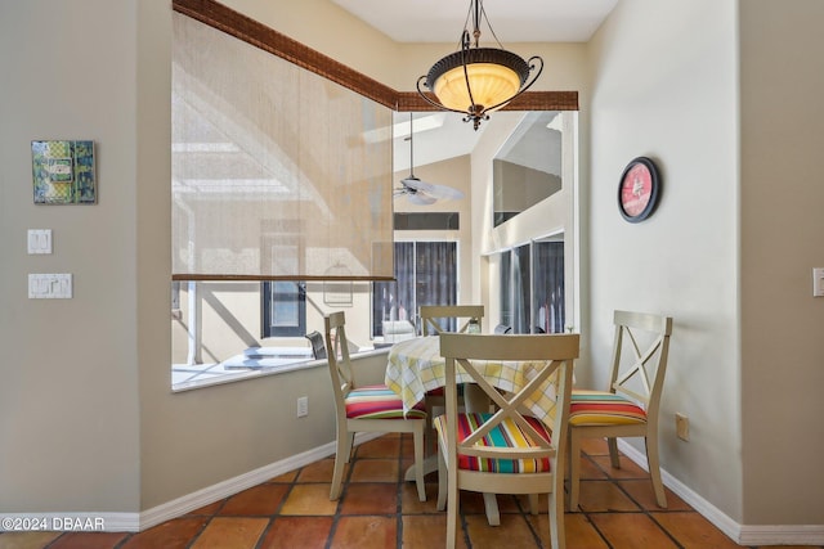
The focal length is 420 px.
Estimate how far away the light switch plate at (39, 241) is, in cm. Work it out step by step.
Opposite edges: (27, 241), (52, 241)
True span ≈ 11.8 cm
Apparent span = 52 - 27 = 25 px
Depth = focal length · true span / apparent span = 420 · 11.8 / 25 = 198.2 cm
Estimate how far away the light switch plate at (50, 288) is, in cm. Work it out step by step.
Opposite edges: (27, 286), (72, 286)
True span ≈ 21.0 cm
Apparent span = 72 - 27 = 45 px
Depth = focal length · true span / apparent span = 420 · 21.0 / 45 = 196.0 cm
